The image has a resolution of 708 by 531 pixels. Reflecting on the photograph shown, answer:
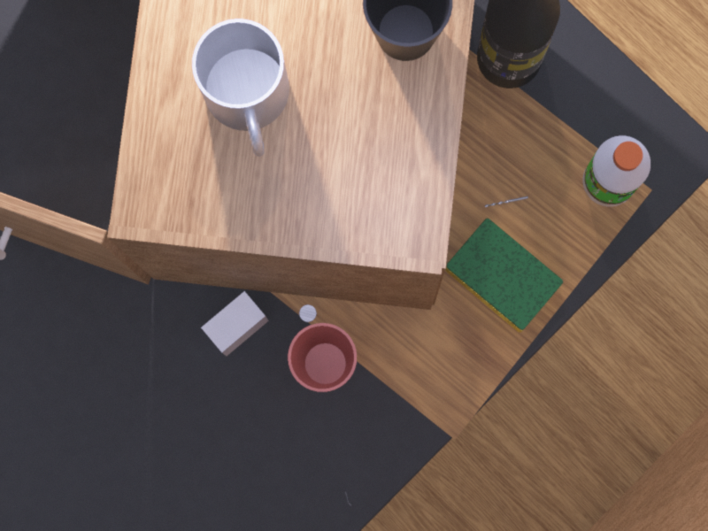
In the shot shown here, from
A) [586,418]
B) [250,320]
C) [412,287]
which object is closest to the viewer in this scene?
[412,287]

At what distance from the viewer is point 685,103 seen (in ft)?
8.34

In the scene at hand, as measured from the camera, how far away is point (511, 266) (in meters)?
1.76

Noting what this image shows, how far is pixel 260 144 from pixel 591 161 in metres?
0.46

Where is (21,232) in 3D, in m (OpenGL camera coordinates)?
(-0.361, 0.036, -1.711)

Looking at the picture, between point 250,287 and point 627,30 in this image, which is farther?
point 627,30

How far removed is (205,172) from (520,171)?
0.46 metres

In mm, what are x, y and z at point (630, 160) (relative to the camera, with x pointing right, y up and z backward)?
(293, 111, -1665)

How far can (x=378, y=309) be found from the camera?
1791mm

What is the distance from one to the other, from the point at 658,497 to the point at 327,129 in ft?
2.90

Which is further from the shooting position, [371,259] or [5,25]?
[5,25]

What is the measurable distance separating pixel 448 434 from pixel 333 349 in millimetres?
162

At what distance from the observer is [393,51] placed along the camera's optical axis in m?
1.47

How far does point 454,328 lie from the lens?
5.862 ft

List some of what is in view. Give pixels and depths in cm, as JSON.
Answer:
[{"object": "block", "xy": [234, 324], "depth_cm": 173.9}, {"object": "coin", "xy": [307, 313], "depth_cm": 179.0}]

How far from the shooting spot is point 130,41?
6.036 feet

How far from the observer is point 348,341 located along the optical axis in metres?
1.70

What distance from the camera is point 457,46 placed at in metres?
1.51
